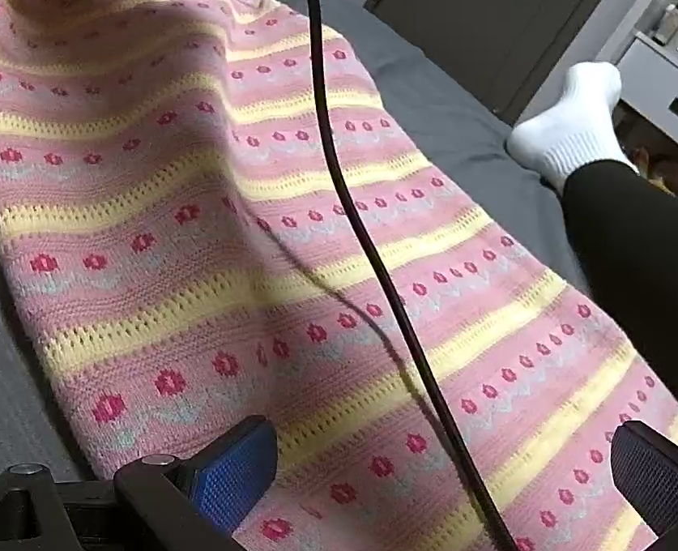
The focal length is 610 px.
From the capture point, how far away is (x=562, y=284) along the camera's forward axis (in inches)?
10.85

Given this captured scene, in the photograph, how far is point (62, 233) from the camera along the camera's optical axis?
0.552 ft

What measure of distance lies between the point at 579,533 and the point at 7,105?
242 mm

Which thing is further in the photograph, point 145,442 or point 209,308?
point 209,308

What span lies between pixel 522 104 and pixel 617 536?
2.376m

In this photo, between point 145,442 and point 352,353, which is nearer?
point 145,442

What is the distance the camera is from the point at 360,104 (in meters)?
0.319

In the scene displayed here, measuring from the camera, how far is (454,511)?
152 millimetres

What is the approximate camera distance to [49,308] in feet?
0.487

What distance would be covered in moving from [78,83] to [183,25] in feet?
0.220

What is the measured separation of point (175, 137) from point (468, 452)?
5.64 inches

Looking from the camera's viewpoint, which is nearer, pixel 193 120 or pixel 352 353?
pixel 352 353

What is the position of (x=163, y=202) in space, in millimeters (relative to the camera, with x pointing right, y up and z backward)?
(-56, 23, -188)

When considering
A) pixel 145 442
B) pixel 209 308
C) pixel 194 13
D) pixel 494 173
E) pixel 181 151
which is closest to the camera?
pixel 145 442

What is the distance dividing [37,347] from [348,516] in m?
0.089

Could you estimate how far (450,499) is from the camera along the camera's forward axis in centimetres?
15.4

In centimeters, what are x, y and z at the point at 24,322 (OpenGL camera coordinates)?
(-8.4, -1.1, -14.7)

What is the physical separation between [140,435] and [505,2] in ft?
8.229

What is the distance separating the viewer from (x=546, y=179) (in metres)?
0.484

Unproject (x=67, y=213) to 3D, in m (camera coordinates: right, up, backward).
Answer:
(-0.084, 0.019, -0.175)

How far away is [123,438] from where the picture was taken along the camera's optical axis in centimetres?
13.3

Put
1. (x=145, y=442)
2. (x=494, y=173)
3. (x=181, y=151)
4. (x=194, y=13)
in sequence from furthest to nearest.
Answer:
(x=494, y=173) > (x=194, y=13) > (x=181, y=151) > (x=145, y=442)

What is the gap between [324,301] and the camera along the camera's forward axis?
193mm
